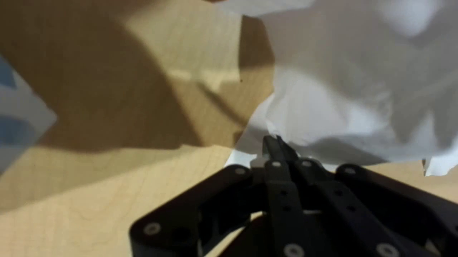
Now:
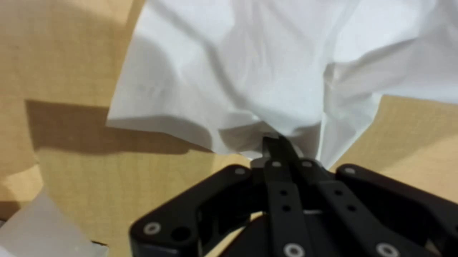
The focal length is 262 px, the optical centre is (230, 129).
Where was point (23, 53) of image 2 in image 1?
out of view
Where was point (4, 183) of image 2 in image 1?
out of view
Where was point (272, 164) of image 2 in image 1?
on the gripper
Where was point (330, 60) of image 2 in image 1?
out of view
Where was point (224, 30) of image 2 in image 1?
out of view
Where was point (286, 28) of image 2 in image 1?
out of view
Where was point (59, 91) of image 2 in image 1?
out of view
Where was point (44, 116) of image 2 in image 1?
out of view
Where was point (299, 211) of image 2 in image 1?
on the gripper
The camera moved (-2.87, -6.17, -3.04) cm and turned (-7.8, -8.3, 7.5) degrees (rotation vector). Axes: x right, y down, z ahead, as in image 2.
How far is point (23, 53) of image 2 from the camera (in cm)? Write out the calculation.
Same point in image 1: out of view, so can't triangulate
Depth ~ 11.4 cm
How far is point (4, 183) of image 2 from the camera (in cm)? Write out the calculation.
Same point in image 1: out of view, so can't triangulate
Depth ~ 15.7 cm
